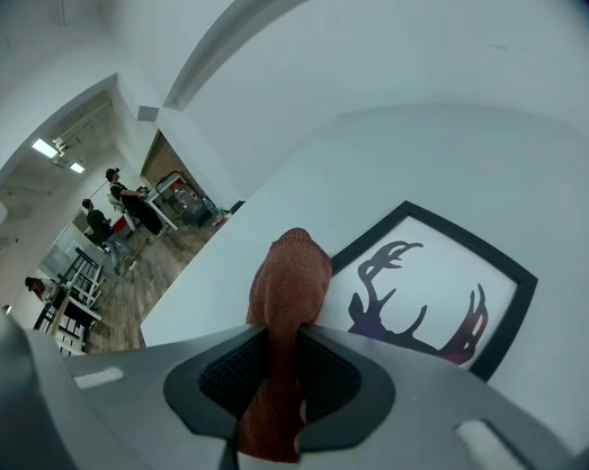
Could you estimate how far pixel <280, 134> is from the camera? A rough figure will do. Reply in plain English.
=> 1.01 meters or so.
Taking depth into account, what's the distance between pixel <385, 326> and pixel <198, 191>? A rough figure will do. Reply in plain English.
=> Best guess: 2.79 meters.
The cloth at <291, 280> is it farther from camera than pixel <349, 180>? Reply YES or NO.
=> NO
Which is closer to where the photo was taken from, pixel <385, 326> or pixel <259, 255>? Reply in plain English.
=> Closer: pixel <385, 326>
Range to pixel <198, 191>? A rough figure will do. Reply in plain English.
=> 2.33 meters from the camera.
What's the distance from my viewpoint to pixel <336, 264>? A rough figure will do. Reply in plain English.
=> Pixel <336, 264> sits about 0.15 meters away.
